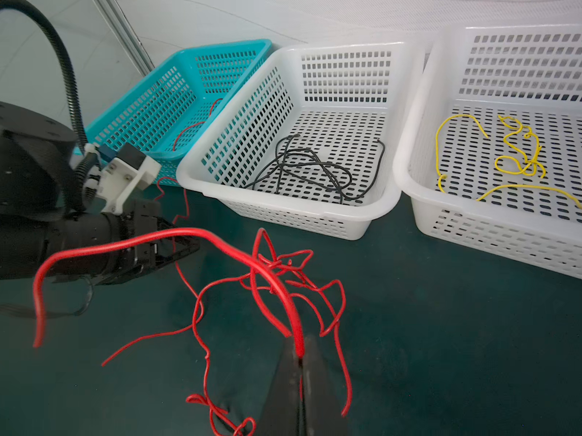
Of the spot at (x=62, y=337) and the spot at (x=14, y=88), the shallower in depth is the spot at (x=62, y=337).
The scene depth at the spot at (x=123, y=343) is thirty-one centimetres.
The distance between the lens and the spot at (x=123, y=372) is twenty-nine centimetres.
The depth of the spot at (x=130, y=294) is thirty-five centimetres.
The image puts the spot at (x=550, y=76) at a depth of thirty-four centimetres.
